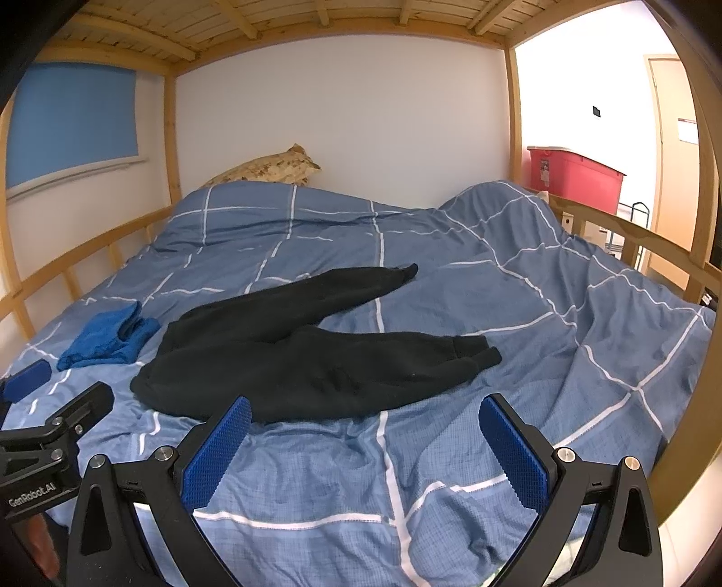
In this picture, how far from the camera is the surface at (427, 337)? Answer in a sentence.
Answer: In camera coordinates, the surface at (427, 337) has a depth of 410 millimetres.
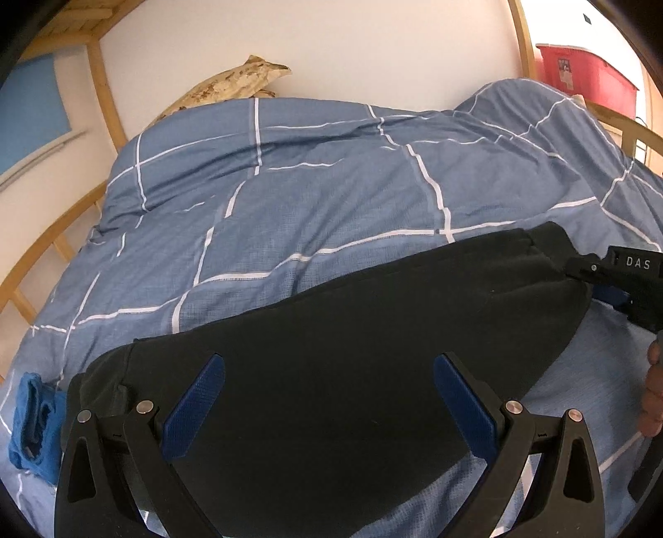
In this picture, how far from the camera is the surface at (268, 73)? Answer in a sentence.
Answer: In camera coordinates, the surface at (268, 73) has a depth of 479 millimetres.
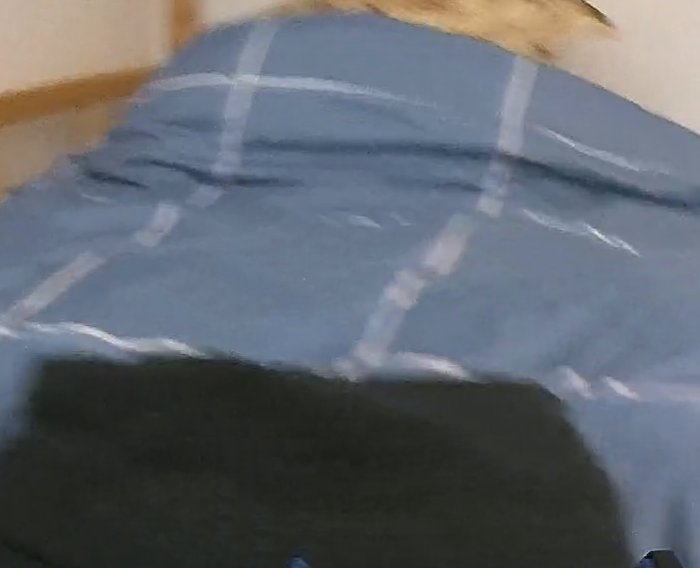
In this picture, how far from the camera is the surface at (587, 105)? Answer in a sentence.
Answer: In camera coordinates, the surface at (587, 105) has a depth of 756 millimetres.
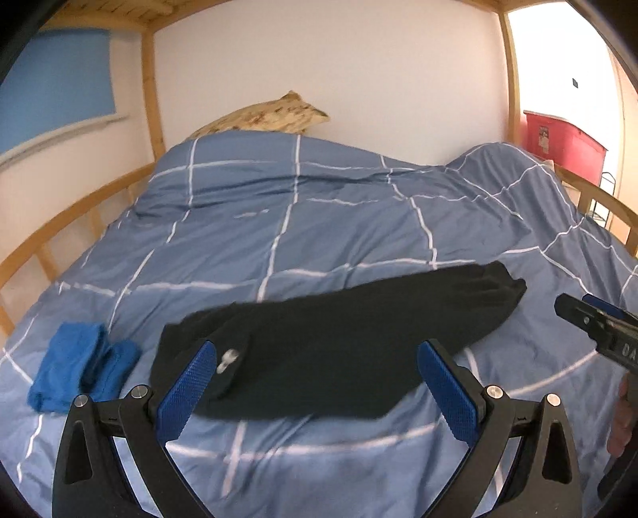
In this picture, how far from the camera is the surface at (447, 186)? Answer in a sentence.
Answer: In camera coordinates, the surface at (447, 186) has a depth of 715 millimetres.
